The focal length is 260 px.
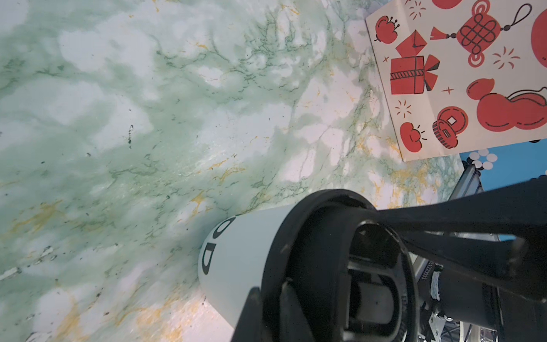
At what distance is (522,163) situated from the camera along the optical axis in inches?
20.51

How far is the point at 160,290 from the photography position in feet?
0.572

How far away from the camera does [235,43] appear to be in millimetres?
229

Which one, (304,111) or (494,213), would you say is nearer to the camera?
(494,213)

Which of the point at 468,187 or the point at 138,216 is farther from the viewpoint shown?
the point at 468,187

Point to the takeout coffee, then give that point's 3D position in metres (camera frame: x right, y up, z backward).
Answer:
(235, 257), at (-0.020, -0.043, -0.144)

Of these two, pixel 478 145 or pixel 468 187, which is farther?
pixel 468 187

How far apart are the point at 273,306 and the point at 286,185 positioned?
0.510 feet

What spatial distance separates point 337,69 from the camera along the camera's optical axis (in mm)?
316

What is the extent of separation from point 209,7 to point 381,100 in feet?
0.874

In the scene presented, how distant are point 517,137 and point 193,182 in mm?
338

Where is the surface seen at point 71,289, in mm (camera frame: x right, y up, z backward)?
(-112, -61, -147)

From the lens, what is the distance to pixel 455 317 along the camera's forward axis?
0.355 m

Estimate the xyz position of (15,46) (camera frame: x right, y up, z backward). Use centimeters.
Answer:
(-14.5, 6.6, -13.9)

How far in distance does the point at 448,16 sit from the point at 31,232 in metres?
0.418

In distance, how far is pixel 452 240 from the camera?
0.129 meters

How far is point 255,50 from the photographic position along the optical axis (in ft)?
0.795

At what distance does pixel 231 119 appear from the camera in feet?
0.719
